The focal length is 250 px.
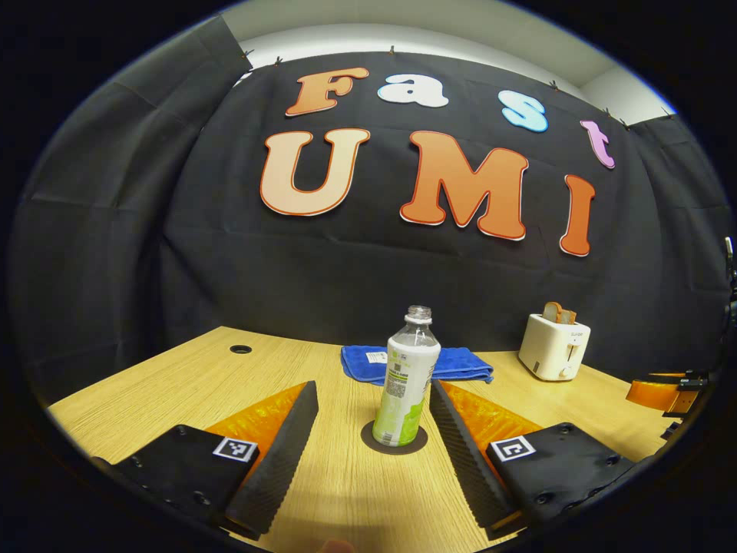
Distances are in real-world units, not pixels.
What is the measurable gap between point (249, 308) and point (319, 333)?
0.334ft

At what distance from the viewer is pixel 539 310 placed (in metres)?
0.288

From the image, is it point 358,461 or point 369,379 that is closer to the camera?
point 358,461

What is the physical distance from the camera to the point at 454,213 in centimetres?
27.2

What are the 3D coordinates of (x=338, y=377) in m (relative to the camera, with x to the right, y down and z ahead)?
(-0.028, 0.108, 0.213)

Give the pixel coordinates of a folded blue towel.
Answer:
(452, 362)

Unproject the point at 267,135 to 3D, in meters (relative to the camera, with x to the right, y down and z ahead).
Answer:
(-0.146, -0.232, 0.279)

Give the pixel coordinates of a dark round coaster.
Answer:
(395, 450)

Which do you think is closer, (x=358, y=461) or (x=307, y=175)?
(x=358, y=461)

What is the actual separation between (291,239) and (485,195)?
0.819 ft

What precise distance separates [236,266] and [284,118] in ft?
0.847

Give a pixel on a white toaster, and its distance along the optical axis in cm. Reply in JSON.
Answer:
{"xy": [554, 346], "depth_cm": 19.7}

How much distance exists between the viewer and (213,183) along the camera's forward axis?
27.9 centimetres

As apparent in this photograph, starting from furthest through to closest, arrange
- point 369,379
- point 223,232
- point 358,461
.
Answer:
point 223,232
point 369,379
point 358,461

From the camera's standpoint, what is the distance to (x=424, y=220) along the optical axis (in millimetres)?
274

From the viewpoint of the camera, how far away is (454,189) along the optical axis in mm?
269

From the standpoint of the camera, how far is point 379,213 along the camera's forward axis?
277 mm

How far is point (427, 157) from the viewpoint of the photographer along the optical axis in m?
0.267

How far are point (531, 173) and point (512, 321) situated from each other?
0.791 feet

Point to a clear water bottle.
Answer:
[402, 380]

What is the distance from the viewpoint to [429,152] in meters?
0.266
